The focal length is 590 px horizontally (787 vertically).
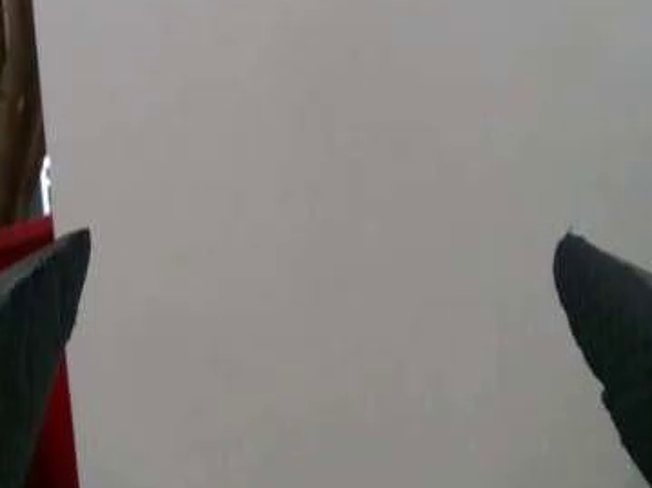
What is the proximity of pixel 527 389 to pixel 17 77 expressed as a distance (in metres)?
0.760

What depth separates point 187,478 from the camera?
0.455m

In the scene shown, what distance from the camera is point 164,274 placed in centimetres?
45.5

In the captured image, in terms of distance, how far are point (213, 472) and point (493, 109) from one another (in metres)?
0.293

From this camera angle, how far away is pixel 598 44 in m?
0.421

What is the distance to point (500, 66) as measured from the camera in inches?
16.83

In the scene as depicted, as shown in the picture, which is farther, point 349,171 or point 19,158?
point 19,158

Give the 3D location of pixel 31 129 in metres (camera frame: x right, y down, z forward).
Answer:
(-0.439, -0.128, 0.836)

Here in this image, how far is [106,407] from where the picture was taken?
0.461 meters

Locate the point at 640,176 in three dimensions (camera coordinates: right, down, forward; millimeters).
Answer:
(213, -34, 419)

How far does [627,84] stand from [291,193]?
0.239m

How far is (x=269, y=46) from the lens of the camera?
44.4 centimetres

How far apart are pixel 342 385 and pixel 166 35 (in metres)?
0.245

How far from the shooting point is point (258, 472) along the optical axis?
1.473ft

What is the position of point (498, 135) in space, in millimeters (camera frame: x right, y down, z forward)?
(121, -58, 428)

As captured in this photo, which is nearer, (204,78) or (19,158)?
(204,78)

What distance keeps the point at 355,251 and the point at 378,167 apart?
0.162 feet

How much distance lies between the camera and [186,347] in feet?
1.489

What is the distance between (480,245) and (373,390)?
0.111 metres

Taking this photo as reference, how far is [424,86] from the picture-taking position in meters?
0.433
